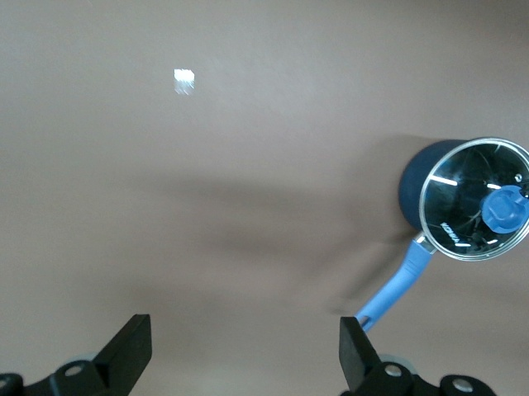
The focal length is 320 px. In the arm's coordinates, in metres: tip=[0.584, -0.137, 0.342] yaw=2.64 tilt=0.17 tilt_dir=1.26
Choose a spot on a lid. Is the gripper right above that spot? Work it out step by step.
Lid: pixel (474, 194)
Going straight down, the gripper lands at: (252, 185)
Error right in the picture ~ 0.291 m
Error up in the picture ~ 0.000 m
Picture right, in the arm's axes = (cos(yaw), sin(yaw)) = (cos(2.64), sin(2.64)) = (-0.877, 0.481)
Picture up, in the arm's axes = (-sin(yaw), cos(yaw)) = (-0.481, -0.877)
Move = error right * picture right + error up * picture up = 0.291 * (-0.877, 0.481) + 0.000 * (-0.481, -0.877) = (-0.255, 0.140) m
Goal = tip + move = (0.584, -0.137) + (-0.255, 0.140) = (0.329, 0.003) m
Distance to move = sqrt((-0.255)**2 + 0.140**2) = 0.291 m
Lined up (within 0.02 m)? 0.291 >= 0.02, so no
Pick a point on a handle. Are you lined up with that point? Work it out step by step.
Handle: pixel (417, 257)
Going straight down, the gripper lands at: (252, 185)
Error right in the picture ~ 0.233 m
Error up in the picture ~ -0.096 m
Picture right, in the arm's axes = (cos(yaw), sin(yaw)) = (cos(2.64), sin(2.64)) = (-0.877, 0.481)
Picture up, in the arm's axes = (-sin(yaw), cos(yaw)) = (-0.481, -0.877)
Move = error right * picture right + error up * picture up = 0.233 * (-0.877, 0.481) + (-0.096) * (-0.481, -0.877) = (-0.158, 0.196) m
Goal = tip + move = (0.584, -0.137) + (-0.158, 0.196) = (0.426, 0.059) m
Distance to move = sqrt((-0.158)**2 + 0.196**2) = 0.252 m
Lined up (within 0.02 m)? 0.252 >= 0.02, so no
